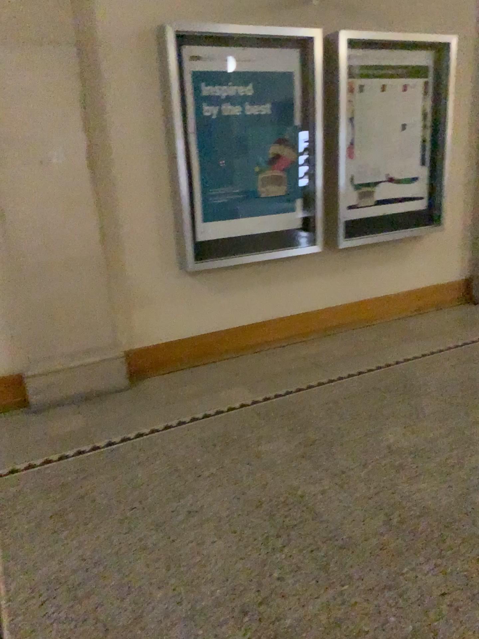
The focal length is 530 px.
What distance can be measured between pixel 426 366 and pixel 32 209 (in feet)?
8.84

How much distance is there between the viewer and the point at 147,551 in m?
2.04

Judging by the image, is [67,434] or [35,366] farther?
[35,366]

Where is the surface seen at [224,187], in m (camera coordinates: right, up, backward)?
(-0.09, 0.85, -3.58)

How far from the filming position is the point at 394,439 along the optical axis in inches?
107

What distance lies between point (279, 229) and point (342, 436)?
66.0 inches

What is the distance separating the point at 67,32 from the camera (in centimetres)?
293

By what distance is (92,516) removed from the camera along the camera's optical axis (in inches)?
89.3

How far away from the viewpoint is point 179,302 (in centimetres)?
371

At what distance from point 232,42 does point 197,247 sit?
1316mm

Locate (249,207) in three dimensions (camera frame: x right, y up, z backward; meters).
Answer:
(0.08, 0.74, -3.70)

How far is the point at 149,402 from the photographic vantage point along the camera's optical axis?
10.8ft

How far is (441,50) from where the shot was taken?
4098 millimetres

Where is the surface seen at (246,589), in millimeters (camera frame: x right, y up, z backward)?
(30, -971, -1853)

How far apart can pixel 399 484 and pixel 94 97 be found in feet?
8.67

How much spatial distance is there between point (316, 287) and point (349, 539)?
242cm

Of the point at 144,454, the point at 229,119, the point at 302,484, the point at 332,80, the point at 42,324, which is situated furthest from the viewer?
the point at 332,80

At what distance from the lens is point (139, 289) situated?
11.6 ft

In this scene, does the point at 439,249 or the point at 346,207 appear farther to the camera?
the point at 439,249

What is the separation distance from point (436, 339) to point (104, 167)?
2.71 meters

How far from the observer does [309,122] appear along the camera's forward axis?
378 centimetres

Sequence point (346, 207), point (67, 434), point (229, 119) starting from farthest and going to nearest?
1. point (346, 207)
2. point (229, 119)
3. point (67, 434)

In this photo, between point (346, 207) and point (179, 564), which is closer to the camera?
point (179, 564)
